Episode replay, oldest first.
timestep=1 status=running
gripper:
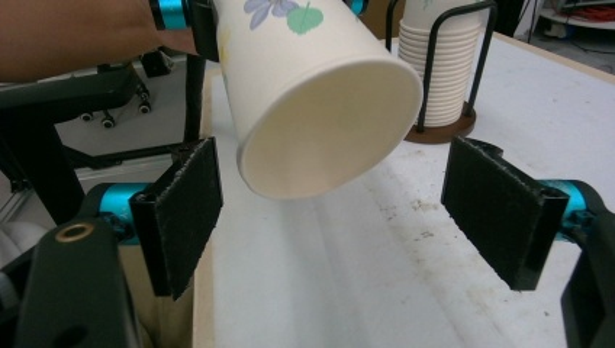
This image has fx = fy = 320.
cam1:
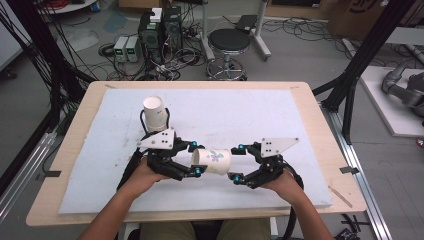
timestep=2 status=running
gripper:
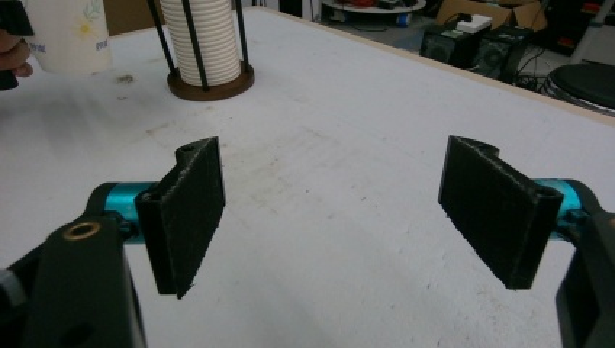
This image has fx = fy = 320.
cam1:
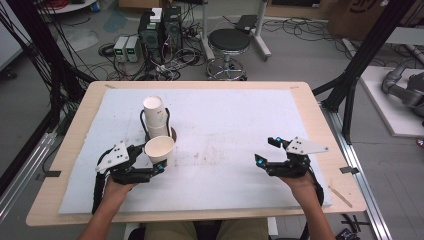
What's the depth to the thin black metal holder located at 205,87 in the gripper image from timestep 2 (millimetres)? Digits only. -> 360
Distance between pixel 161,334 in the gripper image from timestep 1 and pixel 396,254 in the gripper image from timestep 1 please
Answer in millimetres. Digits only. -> 250
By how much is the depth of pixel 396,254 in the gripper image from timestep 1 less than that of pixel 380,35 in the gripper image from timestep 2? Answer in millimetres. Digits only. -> 2343
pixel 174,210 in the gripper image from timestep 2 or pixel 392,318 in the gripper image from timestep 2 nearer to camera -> pixel 174,210 in the gripper image from timestep 2
